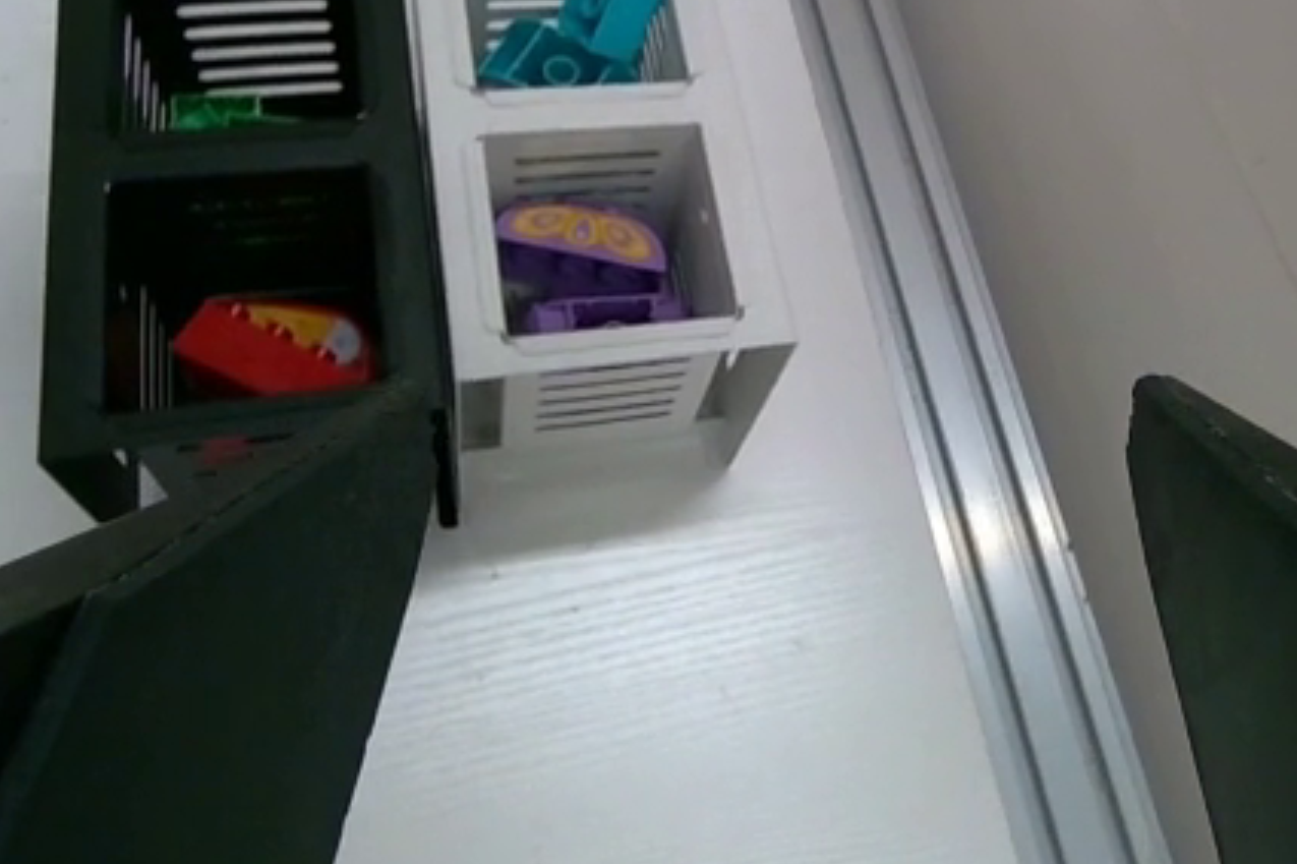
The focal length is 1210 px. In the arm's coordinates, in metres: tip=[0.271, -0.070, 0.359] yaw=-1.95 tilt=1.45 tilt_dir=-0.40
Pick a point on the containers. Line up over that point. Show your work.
Containers: at (602, 398)
Going straight down, the gripper lands at: (606, 808)
Gap right in the image: about -0.017 m
Gap up in the image: about 0.122 m
Image right, in the arm's axes = (cos(yaw), sin(yaw)) = (cos(-1.95), sin(-1.95)) = (-0.370, -0.929)
Image up, in the arm's axes = (-sin(yaw), cos(yaw)) = (0.929, -0.370)
Move = gap right * image right + gap up * image up = -0.017 * (-0.370, -0.929) + 0.122 * (0.929, -0.370) = (0.120, -0.029) m
Goal = tip + move = (0.271, -0.070) + (0.120, -0.029) = (0.391, -0.099) m
Distance to move = sqrt(0.120^2 + (-0.029)^2) = 0.123 m
Already lined up (within 0.02 m)? 0.123 >= 0.02, so no
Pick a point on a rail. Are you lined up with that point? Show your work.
Rail: at (953, 490)
Going straight down, the gripper lands at: (606, 808)
Gap right in the image: about 0.141 m
Gap up in the image: about 0.135 m
Image right, in the arm's axes = (cos(yaw), sin(yaw)) = (cos(-1.95), sin(-1.95)) = (-0.370, -0.929)
Image up, in the arm's axes = (-sin(yaw), cos(yaw)) = (0.929, -0.370)
Move = gap right * image right + gap up * image up = 0.141 * (-0.370, -0.929) + 0.135 * (0.929, -0.370) = (0.073, -0.181) m
Goal = tip + move = (0.271, -0.070) + (0.073, -0.181) = (0.344, -0.251) m
Distance to move = sqrt(0.073^2 + (-0.181)^2) = 0.195 m
Lined up (within 0.02 m)? 0.195 >= 0.02, so no
